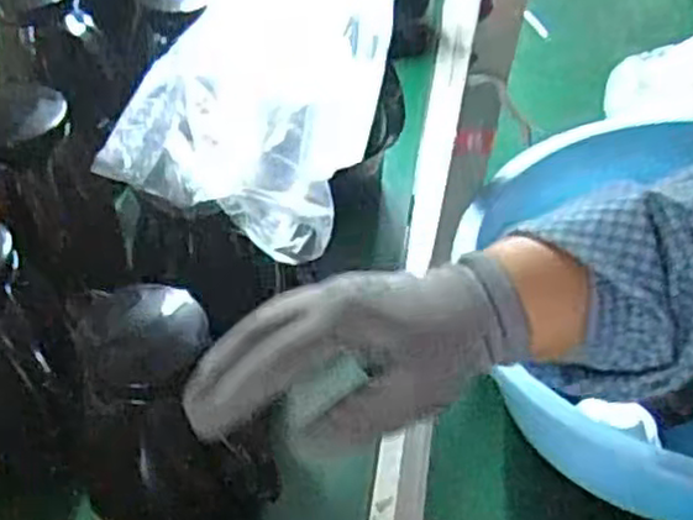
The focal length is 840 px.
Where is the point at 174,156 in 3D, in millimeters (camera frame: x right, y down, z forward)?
(-121, -70, 584)

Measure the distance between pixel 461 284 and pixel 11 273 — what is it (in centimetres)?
31.2

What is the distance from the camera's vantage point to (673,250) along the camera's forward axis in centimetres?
41.3

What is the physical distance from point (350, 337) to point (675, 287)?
0.151m

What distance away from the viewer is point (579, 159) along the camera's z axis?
743 millimetres

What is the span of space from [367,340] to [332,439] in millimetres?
48

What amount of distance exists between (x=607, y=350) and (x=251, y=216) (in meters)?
0.237

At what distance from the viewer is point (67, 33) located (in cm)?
77.2

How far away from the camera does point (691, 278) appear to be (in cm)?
41.3

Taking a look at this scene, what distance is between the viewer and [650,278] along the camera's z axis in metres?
0.408

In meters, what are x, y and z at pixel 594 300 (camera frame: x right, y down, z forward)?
(0.118, 0.022, 0.429)

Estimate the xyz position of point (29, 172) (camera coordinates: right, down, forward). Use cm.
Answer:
(-25.1, -6.8, 64.6)

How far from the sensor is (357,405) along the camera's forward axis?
1.253 ft

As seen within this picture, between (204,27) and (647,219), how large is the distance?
0.421 meters

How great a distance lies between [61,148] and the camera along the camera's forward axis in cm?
66.1

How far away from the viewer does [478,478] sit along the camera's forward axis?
636 mm

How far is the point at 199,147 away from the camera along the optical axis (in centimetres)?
59.9
